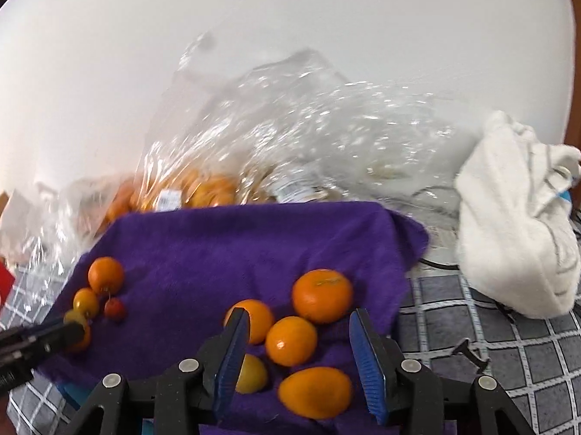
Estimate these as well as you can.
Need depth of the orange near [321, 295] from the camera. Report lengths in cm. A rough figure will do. 18 cm from the camera.
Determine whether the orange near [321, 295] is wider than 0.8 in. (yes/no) yes
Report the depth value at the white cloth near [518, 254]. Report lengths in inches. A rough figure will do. About 6 in.
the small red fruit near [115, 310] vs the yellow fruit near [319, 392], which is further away The small red fruit sits farther back.
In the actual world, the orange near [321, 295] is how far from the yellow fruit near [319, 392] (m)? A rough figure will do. 0.07 m or so.
